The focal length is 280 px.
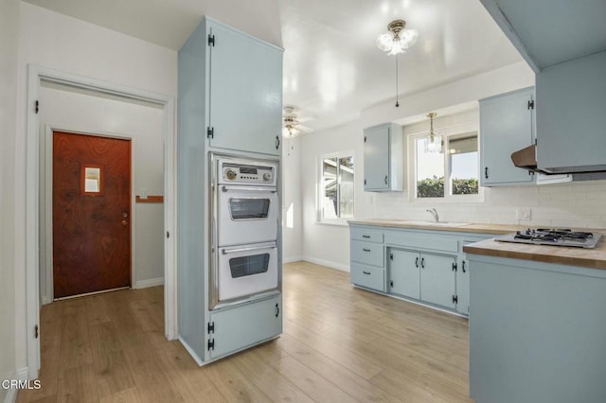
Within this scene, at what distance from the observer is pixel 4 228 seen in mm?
1660

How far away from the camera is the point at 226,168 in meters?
2.13

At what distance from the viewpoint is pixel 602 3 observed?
78cm

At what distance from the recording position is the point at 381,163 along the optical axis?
4.00 m

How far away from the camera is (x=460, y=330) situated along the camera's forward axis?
2.64 metres

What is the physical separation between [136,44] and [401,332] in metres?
3.44

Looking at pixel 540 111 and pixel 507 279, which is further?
pixel 507 279

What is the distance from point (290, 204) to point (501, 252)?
4.44 meters

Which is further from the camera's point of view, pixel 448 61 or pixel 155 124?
pixel 155 124

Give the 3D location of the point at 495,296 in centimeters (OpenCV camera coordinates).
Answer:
(104, 51, 152)

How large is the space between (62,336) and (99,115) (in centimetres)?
270

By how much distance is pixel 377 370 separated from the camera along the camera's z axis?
6.63ft

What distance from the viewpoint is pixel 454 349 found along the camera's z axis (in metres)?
2.30

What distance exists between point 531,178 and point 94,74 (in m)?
3.93

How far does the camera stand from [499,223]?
125 inches

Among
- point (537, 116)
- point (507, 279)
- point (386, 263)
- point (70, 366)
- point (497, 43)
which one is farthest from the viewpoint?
point (386, 263)

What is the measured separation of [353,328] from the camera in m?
2.70

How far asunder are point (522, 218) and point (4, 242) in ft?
14.2

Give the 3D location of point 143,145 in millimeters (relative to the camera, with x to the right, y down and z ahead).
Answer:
(-2314, -817, 4090)

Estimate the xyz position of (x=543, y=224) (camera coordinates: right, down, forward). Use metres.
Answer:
(2.45, 0.24, 2.87)

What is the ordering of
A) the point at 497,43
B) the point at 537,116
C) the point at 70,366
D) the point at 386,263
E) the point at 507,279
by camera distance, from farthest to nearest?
the point at 386,263 > the point at 497,43 > the point at 70,366 > the point at 507,279 > the point at 537,116

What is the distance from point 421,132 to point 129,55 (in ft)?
11.5

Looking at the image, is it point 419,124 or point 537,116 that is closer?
point 537,116
